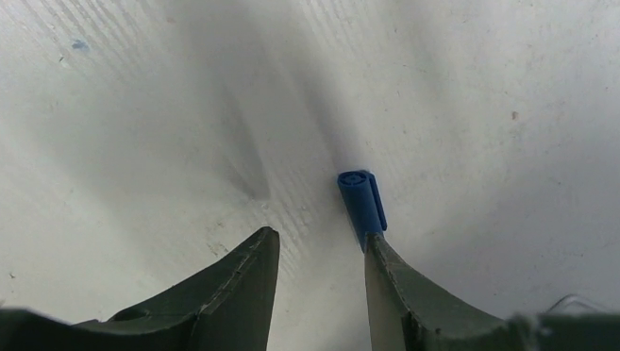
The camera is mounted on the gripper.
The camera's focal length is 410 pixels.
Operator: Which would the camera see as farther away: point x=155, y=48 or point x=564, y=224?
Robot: point x=564, y=224
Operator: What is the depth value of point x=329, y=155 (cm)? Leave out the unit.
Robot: 15.3
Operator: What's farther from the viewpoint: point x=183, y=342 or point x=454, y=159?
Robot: point x=454, y=159
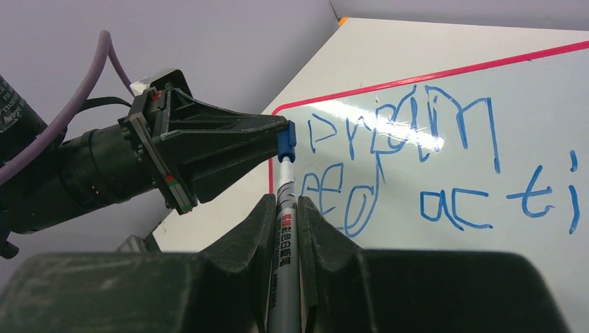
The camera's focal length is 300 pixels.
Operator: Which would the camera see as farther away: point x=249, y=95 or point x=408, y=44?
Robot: point x=249, y=95
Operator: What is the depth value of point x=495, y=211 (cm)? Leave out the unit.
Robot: 25.4
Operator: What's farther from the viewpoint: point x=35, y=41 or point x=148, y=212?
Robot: point x=148, y=212
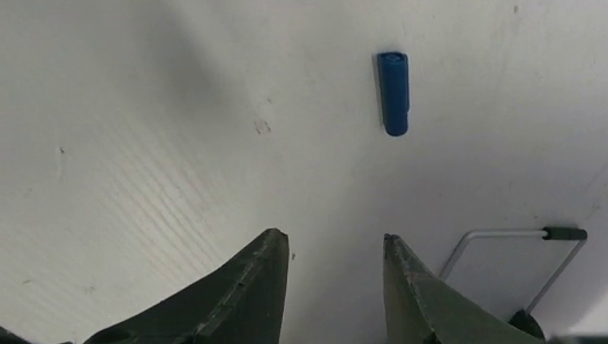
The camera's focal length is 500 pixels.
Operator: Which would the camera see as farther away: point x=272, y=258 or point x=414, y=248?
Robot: point x=414, y=248
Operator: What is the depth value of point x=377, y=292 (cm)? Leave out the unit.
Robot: 32.8
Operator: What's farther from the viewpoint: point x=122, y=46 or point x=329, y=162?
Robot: point x=329, y=162
